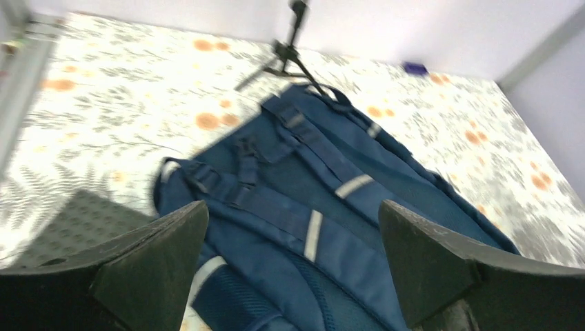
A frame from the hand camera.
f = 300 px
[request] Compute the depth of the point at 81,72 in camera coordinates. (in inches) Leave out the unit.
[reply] 19.0
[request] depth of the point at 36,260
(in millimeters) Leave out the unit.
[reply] 320
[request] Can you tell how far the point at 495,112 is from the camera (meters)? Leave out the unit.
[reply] 0.810
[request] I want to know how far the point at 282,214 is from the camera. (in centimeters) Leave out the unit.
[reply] 33.9
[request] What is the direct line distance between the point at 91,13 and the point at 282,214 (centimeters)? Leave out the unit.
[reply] 55.4
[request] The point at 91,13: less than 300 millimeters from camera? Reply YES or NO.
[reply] NO
